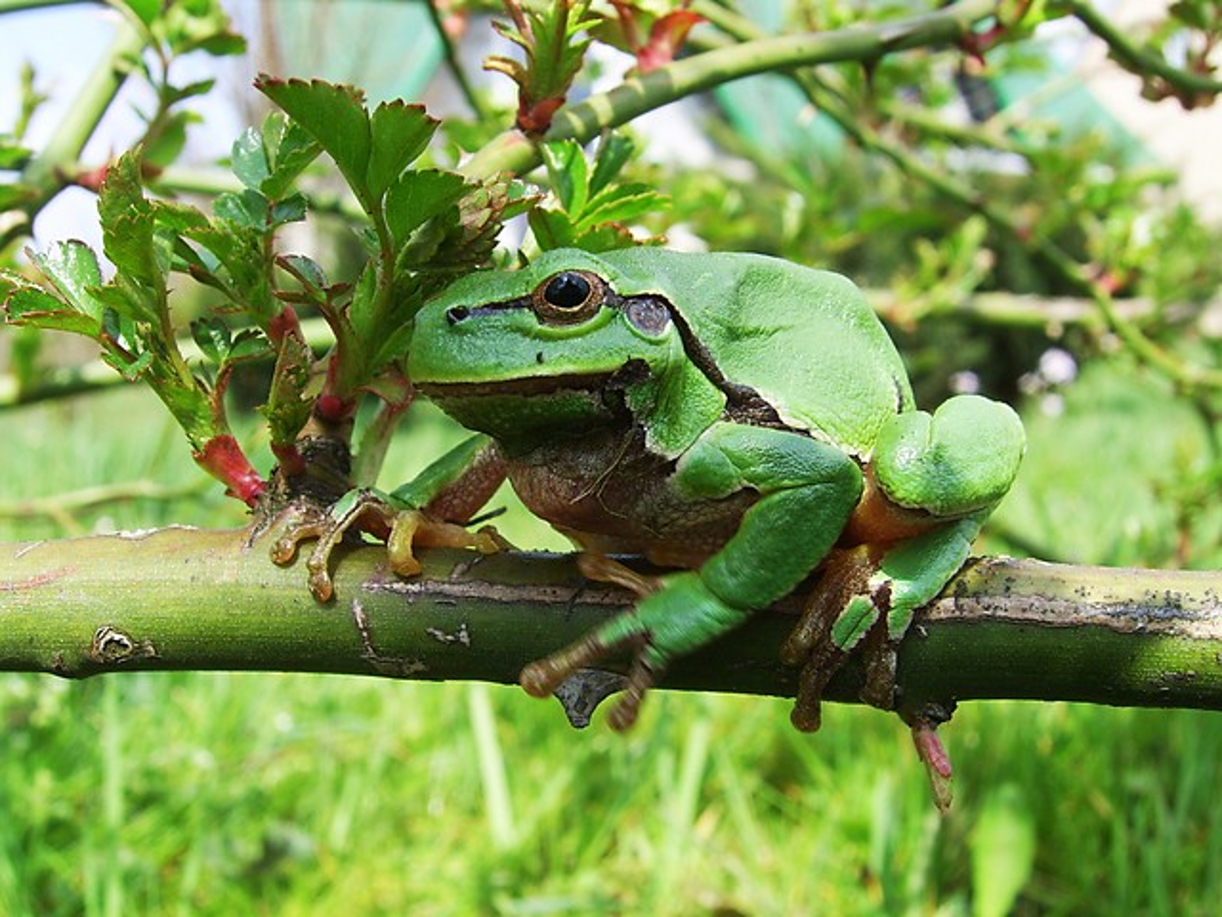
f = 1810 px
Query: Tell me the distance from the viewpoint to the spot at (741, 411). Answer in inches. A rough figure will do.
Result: 5 inches
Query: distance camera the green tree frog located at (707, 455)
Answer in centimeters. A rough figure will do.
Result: 12 centimeters
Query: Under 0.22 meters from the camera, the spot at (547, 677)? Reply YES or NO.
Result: YES
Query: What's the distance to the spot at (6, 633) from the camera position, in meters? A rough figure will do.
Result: 0.11 meters
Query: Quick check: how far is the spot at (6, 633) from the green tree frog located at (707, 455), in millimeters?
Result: 45 millimeters
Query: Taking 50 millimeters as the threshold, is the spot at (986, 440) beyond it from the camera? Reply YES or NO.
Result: YES
